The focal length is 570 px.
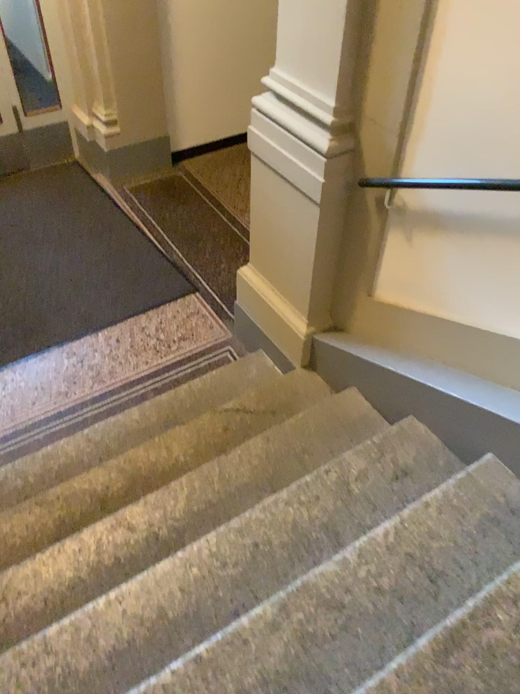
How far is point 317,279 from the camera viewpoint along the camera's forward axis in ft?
8.26

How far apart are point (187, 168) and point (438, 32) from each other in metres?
3.30

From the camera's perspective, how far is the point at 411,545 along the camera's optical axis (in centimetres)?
172

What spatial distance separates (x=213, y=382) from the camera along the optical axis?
2.98 meters

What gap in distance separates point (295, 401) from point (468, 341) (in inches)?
34.6

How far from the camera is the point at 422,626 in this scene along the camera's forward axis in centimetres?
155

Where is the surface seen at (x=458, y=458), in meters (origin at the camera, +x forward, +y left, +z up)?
(2.08, -0.72, -0.43)

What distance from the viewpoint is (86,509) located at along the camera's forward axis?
2.27 meters

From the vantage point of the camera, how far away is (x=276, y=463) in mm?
2275

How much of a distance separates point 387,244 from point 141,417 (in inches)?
56.1

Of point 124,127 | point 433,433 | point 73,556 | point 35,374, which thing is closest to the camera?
point 73,556

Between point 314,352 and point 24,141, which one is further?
point 24,141

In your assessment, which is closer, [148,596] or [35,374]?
[148,596]

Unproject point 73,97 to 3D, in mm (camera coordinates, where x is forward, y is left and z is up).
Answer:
(4340, 1404, 1827)

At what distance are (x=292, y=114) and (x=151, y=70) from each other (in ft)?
7.92

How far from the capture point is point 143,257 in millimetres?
3896

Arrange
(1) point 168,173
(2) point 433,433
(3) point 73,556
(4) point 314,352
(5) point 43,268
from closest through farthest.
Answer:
(3) point 73,556 < (2) point 433,433 < (4) point 314,352 < (5) point 43,268 < (1) point 168,173

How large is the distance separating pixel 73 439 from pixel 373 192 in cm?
177

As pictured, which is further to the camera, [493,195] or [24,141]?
[24,141]

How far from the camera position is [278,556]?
1851 millimetres

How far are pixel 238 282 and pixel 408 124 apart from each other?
131 centimetres

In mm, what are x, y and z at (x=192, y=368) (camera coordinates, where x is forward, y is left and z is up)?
(3158, 366, -159)

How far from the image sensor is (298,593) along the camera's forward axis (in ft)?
5.24
